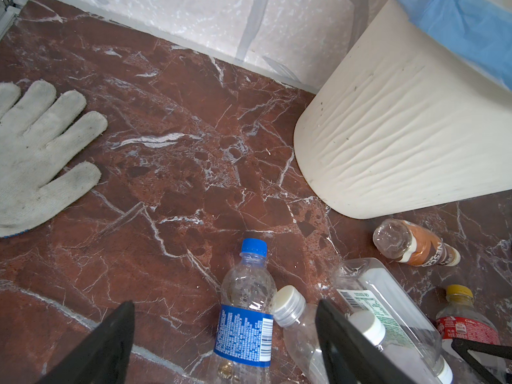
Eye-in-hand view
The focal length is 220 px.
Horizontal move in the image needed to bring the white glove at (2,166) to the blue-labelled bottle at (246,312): right.
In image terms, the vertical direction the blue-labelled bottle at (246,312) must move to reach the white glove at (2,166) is up.
